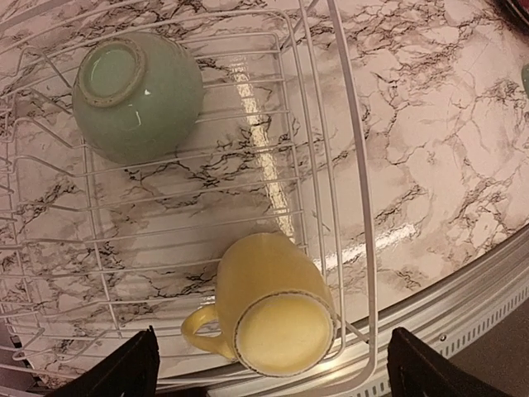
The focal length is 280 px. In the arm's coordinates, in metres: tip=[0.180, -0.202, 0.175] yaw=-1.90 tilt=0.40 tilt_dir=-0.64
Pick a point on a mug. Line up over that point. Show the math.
Mug: at (273, 309)
Going straight down, the gripper lands at: (263, 309)
Offset right in the picture ≈ 0.005 m
Offset up in the picture ≈ 0.000 m
Picture right, in the arm's axes = (cos(yaw), sin(yaw)) = (cos(-1.90), sin(-1.90)) = (-0.323, -0.946)
Picture up, in the arm's axes = (-sin(yaw), cos(yaw)) = (0.946, -0.323)
Move = offset right × picture right + offset up × picture up = 0.005 × (-0.323, -0.946) + 0.000 × (0.946, -0.323) = (-0.002, -0.005) m
New position = tip + move = (0.180, -0.202) + (-0.002, -0.005) = (0.178, -0.207) m
Distance to move = √((-0.002)² + (-0.005)²) = 0.005 m
Already lined up (within 0.02 m)? 0.005 < 0.02, so yes
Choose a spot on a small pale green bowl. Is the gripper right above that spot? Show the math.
Small pale green bowl: at (138, 94)
Going straight down, the gripper lands at: (263, 309)
Offset right in the picture ≈ -0.078 m
Offset up in the picture ≈ 0.126 m
Picture right, in the arm's axes = (cos(yaw), sin(yaw)) = (cos(-1.90), sin(-1.90)) = (-0.323, -0.946)
Picture up, in the arm's axes = (-sin(yaw), cos(yaw)) = (0.946, -0.323)
Move = offset right × picture right + offset up × picture up = -0.078 × (-0.323, -0.946) + 0.126 × (0.946, -0.323) = (0.144, 0.033) m
New position = tip + move = (0.180, -0.202) + (0.144, 0.033) = (0.324, -0.169) m
Distance to move = √(0.144² + 0.033²) = 0.148 m
Lined up (within 0.02 m)? 0.148 ≥ 0.02, so no
